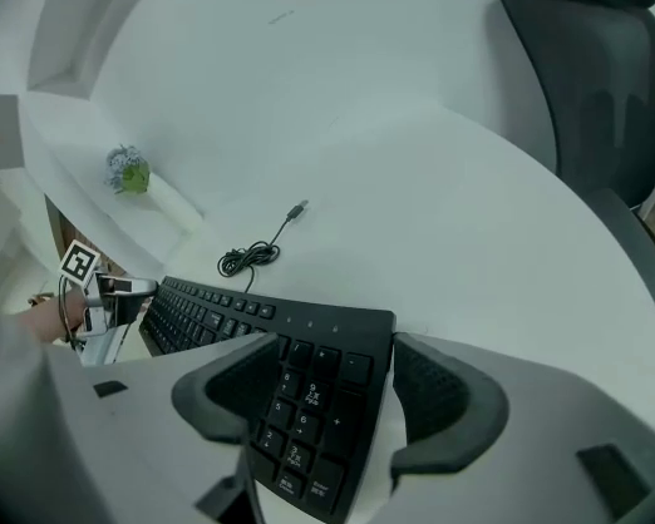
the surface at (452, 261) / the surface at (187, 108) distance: 564 millimeters
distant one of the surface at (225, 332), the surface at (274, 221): The surface at (274, 221)
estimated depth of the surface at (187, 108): 293 millimeters
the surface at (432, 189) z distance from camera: 168 millimeters
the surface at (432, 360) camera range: 60 millimeters
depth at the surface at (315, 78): 260 millimeters
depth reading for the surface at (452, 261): 123 millimeters
